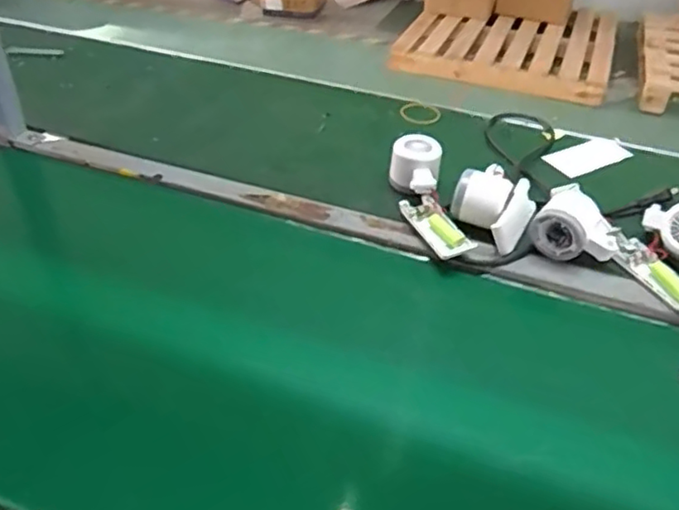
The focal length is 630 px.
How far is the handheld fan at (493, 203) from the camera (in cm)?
71.1
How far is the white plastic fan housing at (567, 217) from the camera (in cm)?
68.3
